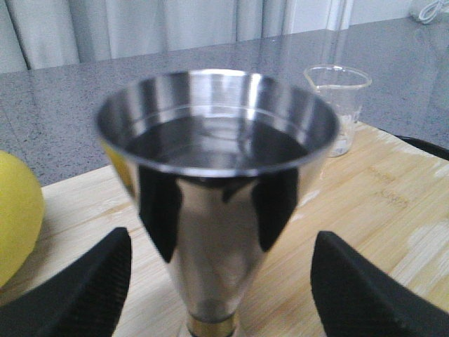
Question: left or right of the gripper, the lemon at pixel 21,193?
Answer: Left.

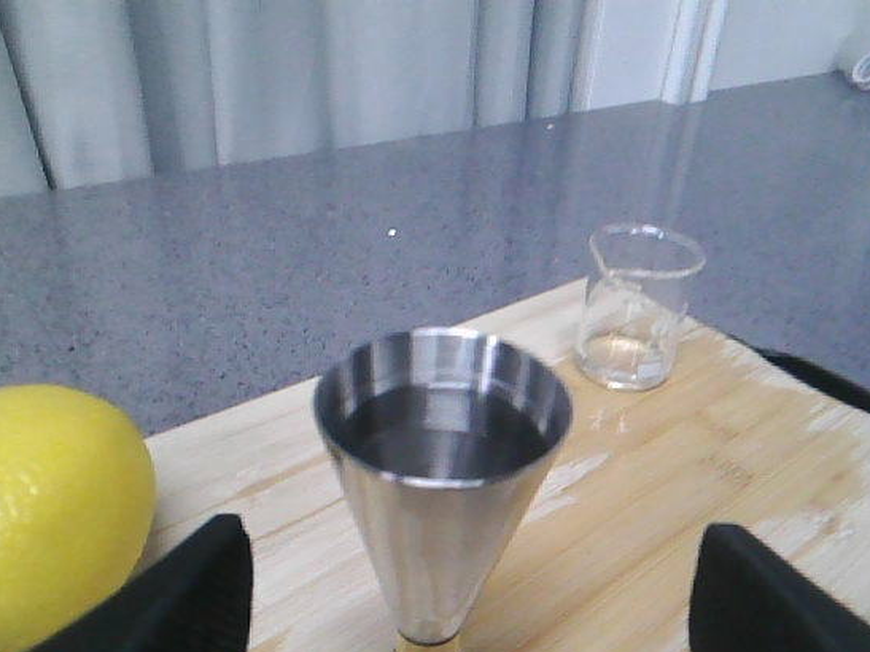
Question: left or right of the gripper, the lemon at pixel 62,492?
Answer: Left.

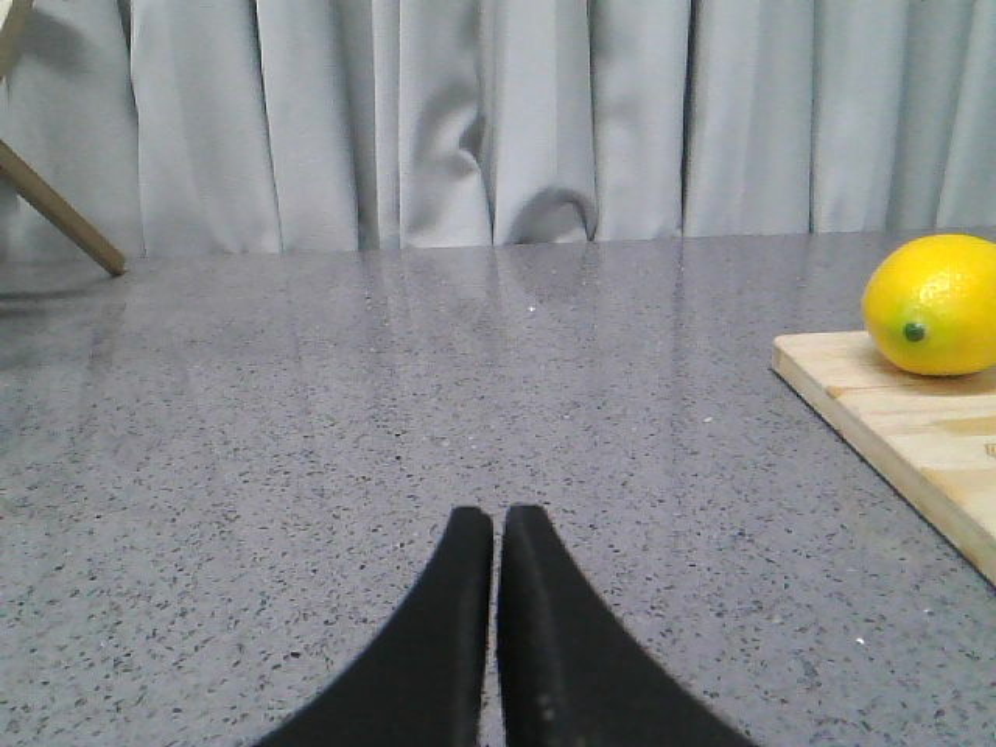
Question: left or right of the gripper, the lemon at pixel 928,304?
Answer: Right.

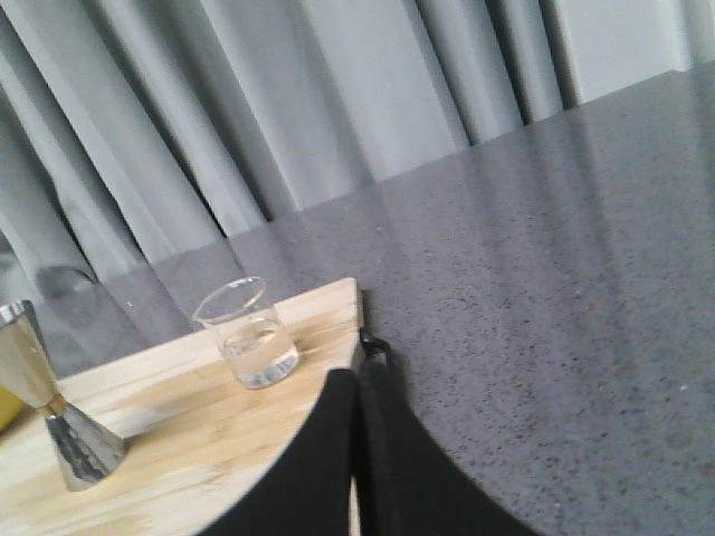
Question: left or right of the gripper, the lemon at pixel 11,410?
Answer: Left.

